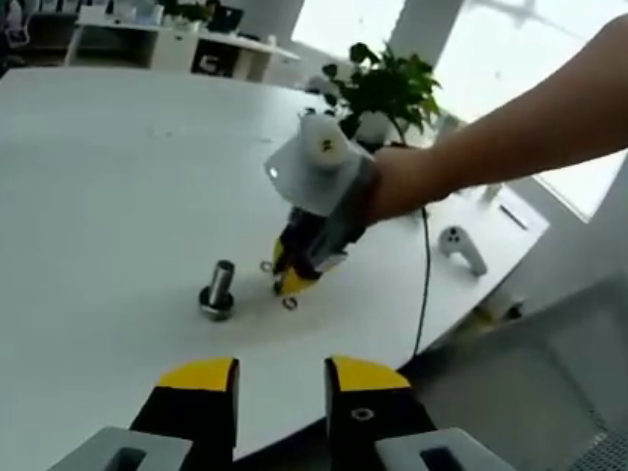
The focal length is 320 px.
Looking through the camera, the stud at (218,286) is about 29.4 cm away.
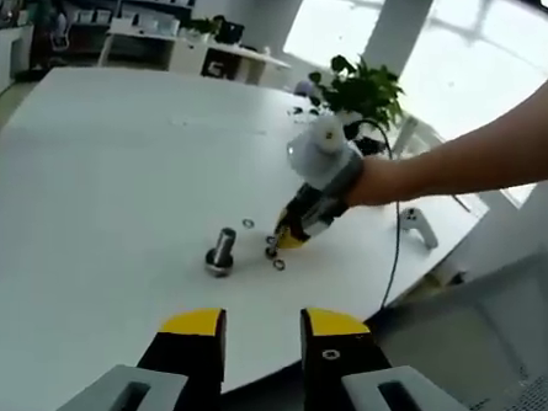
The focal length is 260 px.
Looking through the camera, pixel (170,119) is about 62.5 cm away.
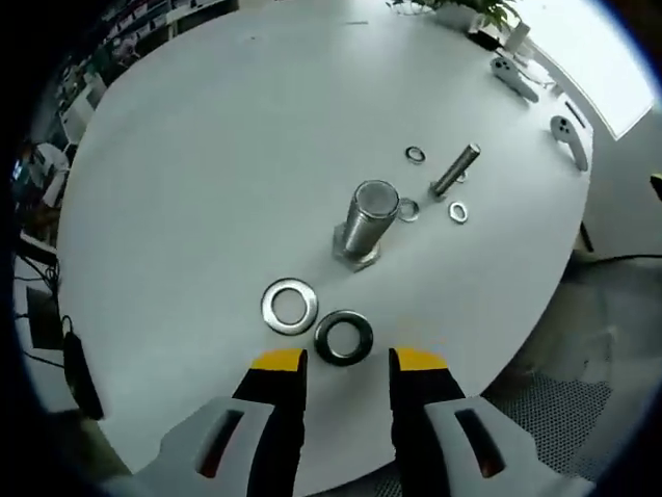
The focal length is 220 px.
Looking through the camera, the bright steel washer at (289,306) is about 13.6 cm away.
